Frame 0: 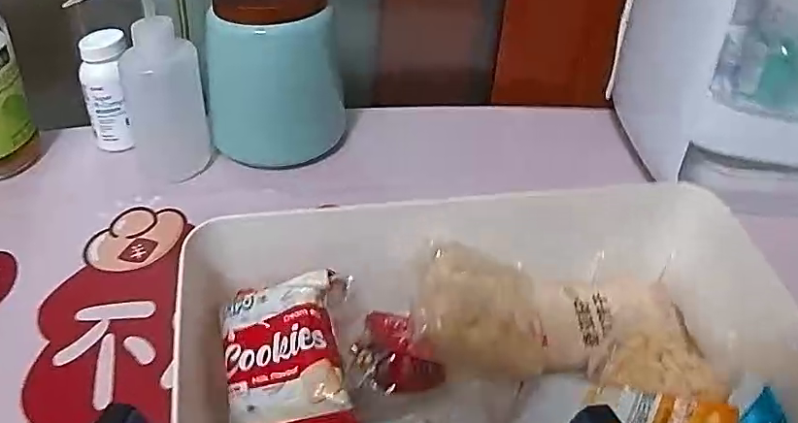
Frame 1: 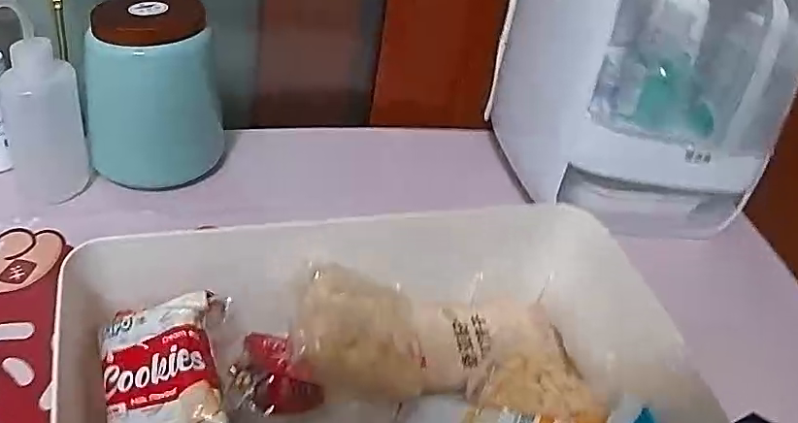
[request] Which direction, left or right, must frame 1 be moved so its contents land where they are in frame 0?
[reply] right
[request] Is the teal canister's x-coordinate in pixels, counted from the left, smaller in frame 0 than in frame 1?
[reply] no
